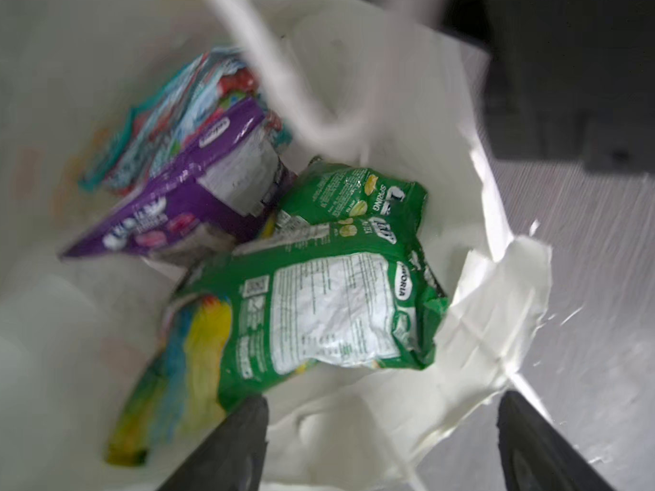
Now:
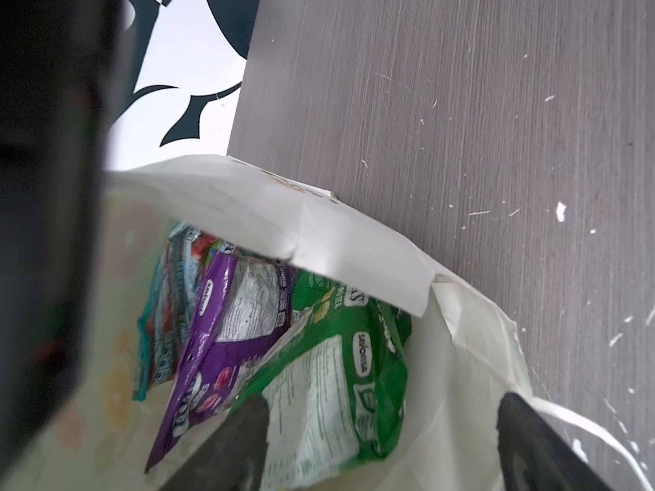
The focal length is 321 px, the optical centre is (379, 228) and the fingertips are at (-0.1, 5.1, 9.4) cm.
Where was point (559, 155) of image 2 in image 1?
[546, 189]
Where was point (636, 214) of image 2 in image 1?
[581, 251]
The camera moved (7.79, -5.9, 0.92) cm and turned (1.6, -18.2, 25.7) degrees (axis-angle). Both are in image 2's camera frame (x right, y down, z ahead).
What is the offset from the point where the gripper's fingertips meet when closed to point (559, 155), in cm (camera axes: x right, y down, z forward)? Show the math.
Match in image 1: (546, 189)
Lens distortion: small
Corrected for the turn = (546, 189) rotated by (-1.6, 18.2, -25.7) degrees = (657, 78)
Disparity in x = 657 - 559 = 98 px
Pixels from centre = 657 - 379 = 278 px
Depth = (focal length * move right - pixels from centre * move ahead) / disparity = (321 * 7.79 - 278 * 0.92) / 98 = (2500.59 - 255.76) / 98 = 2244.83 / 98 = 22.9 cm
Right of the camera: about 12.8 cm
Down from the camera: about -4.8 cm
From the fingertips = (right, down, depth) - fingertips = (12.8, -4.8, 22.9) - (-0.1, 5.1, 9.4) = (12.9, -9.9, 13.5) cm
Would closing now pinch that exact spot? no
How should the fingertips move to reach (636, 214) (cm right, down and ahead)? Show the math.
Match in image 1: (581, 251)
Lens distortion: small
Corrected for the turn = (581, 251) rotated by (-1.6, 18.2, -25.7) degrees = (750, 122)
Disparity in x = 750 - 636 = 114 px
Pixels from centre = 750 - 379 = 371 px
Depth = (focal length * move right - pixels from centre * move ahead) / disparity = (321 * 7.79 - 371 * 0.92) / 114 = (2500.59 - 341.32) / 114 = 2159.27 / 114 = 18.9 cm
Right of the camera = (x - centre x) * depth / focal length = (636 - 379) * 18.9 / 321 = 15.1 cm
Down from the camera = (y - centre y) * depth / focal length = (214 - 228) * 18.9 / 321 = -0.8 cm
From the fingertips = (right, down, depth) - fingertips = (15.1, -0.8, 18.9) - (-0.1, 5.1, 9.4) = (15.2, -5.9, 9.5) cm
Would closing now pinch that exact spot? no
